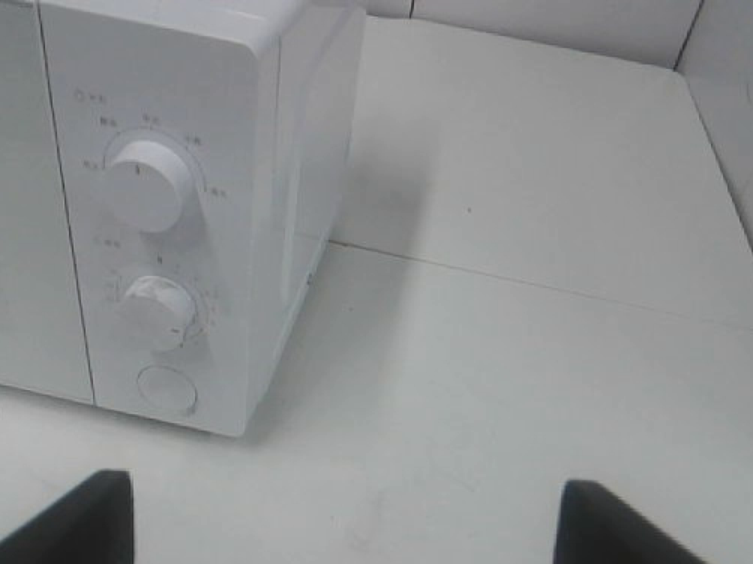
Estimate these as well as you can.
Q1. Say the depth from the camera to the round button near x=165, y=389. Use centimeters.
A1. 42.7 centimeters

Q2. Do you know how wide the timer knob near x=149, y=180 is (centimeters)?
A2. 3.6 centimeters

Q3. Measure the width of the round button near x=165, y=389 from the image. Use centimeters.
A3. 3.4 centimeters

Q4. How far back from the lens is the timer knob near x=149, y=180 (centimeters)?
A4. 32.1 centimeters

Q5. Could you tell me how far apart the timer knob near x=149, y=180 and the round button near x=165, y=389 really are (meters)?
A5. 0.145 meters

